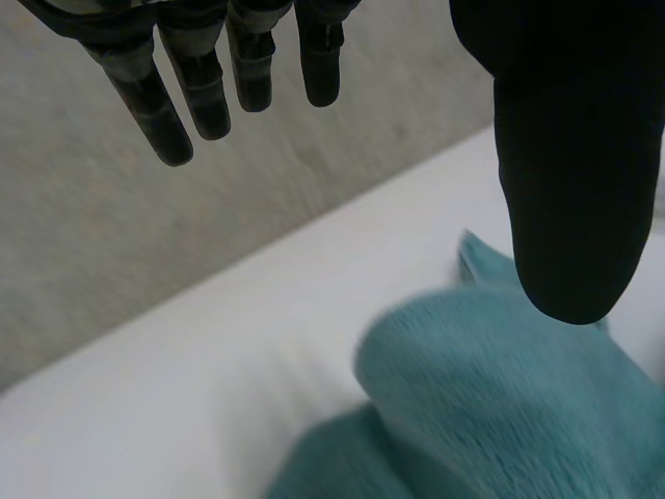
The distance from the camera to pixel 422,136 exceeds that to pixel 29,290 by 21.4 centimetres.
Pixel 6,232 is at a depth of 52.6 centimetres.
The camera is separated from pixel 120,298 by 61.4 centimetres.
The z-distance from the camera to pixel 61,257 is 56.2 centimetres.
From where the picture was taken, pixel 62,296 is about 57.7 centimetres away.
